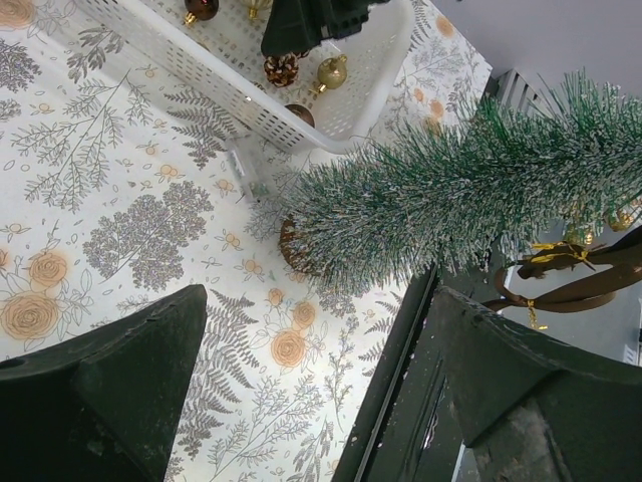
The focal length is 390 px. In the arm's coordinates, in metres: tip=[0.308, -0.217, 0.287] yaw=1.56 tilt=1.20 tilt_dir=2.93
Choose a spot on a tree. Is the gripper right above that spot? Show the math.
Tree: at (393, 210)
Going straight down, the gripper lands at: (191, 332)
Error right in the image ≈ 0.110 m
Error up in the image ≈ 0.086 m
Image right, in the arm's axes = (cos(yaw), sin(yaw)) = (cos(1.56), sin(1.56)) = (0.011, 1.000)
Image up, in the arm's axes = (-sin(yaw), cos(yaw)) = (-1.000, 0.011)
Move = error right × image right + error up × image up = 0.110 × (0.011, 1.000) + 0.086 × (-1.000, 0.011) = (-0.085, 0.111) m
Goal = tip + move = (0.308, -0.217) + (-0.085, 0.111) = (0.223, -0.106) m
Length of the move = √((-0.085)² + 0.111²) = 0.140 m
Lined up (within 0.02 m)? 0.140 ≥ 0.02, so no
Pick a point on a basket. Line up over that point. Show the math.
Basket: at (228, 74)
Going straight down, the gripper lands at: (191, 332)
Error right in the image ≈ -0.010 m (measured parallel to the ground, though from here the point appears right of the landing spot)
Error up in the image ≈ 0.217 m
Image right, in the arm's axes = (cos(yaw), sin(yaw)) = (cos(1.56), sin(1.56)) = (0.011, 1.000)
Image up, in the arm's axes = (-sin(yaw), cos(yaw)) = (-1.000, 0.011)
Move = error right × image right + error up × image up = -0.010 × (0.011, 1.000) + 0.217 × (-1.000, 0.011) = (-0.217, -0.008) m
Goal = tip + move = (0.308, -0.217) + (-0.217, -0.008) = (0.091, -0.225) m
Length of the move = √((-0.217)² + (-0.008)²) = 0.217 m
Lined up already (within 0.02 m)? 0.217 ≥ 0.02, so no
